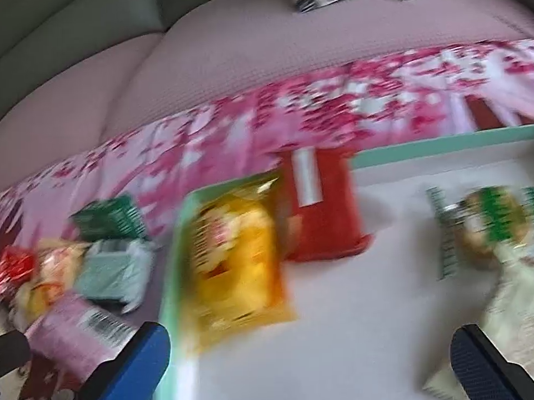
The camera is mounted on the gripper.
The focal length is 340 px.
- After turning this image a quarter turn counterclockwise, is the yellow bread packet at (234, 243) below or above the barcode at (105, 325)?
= above
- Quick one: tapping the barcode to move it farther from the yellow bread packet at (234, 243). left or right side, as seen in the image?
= right
